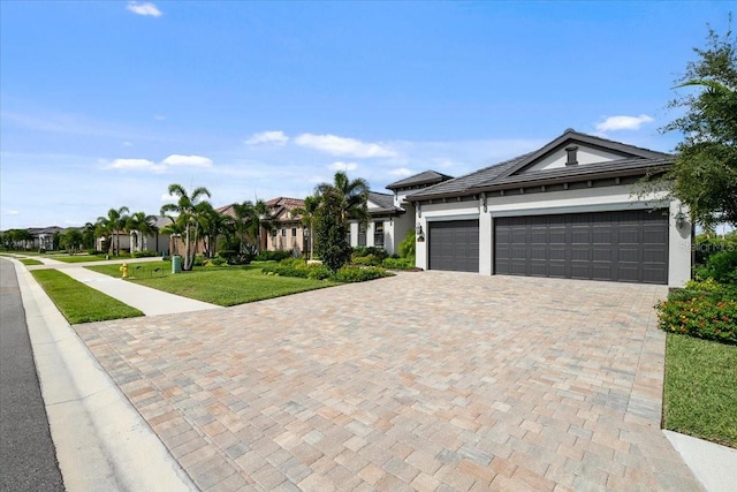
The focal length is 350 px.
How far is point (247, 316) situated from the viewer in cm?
881

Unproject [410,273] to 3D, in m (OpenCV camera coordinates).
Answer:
(2.10, 1.38, 17.75)

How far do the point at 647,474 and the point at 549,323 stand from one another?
506 centimetres

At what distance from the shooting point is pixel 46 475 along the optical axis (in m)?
3.08

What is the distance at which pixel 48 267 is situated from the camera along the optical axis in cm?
2639

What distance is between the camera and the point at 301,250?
3253 cm

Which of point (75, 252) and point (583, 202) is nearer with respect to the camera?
point (583, 202)

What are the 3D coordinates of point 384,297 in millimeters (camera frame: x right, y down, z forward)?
(487, 1622, 11109)

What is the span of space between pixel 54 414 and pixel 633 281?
52.2 ft

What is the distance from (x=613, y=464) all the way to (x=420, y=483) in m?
1.69

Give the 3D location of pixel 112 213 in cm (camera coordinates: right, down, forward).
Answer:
(-3247, -409, 4497)

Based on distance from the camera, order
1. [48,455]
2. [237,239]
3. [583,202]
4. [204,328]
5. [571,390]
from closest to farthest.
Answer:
[48,455] < [571,390] < [204,328] < [583,202] < [237,239]

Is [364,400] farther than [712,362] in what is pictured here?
No

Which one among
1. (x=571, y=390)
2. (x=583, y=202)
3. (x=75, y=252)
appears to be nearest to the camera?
(x=571, y=390)

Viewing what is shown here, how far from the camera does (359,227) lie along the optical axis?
27.0 meters

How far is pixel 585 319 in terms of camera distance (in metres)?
7.96

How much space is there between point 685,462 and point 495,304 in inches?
262

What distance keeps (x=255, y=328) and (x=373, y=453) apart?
5025 millimetres

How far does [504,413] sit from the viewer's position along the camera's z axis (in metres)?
3.92

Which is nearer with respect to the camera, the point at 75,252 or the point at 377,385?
the point at 377,385

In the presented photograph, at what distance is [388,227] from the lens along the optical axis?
85.0ft

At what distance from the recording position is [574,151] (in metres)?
14.9

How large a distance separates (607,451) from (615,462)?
167 mm
